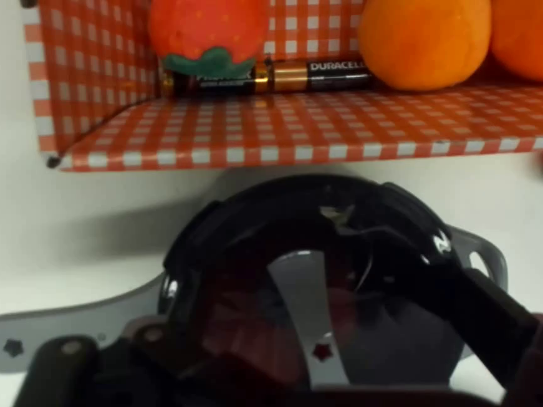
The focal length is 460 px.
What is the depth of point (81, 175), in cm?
23.2
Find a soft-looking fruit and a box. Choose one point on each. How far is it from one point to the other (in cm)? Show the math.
Soft-looking fruit: at (422, 36), depth: about 18.2 cm
Box: at (109, 128), depth: about 15.9 cm
Difference in the image plane: about 12.6 cm
Depth difference = 18.2 - 15.9 = 2.3 cm
Total distance = sqrt(difference in the image plane^2 + depth difference^2) = sqrt(12.6^2 + 2.3^2) = 12.8 cm
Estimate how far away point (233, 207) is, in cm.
14.9
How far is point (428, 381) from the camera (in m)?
0.16
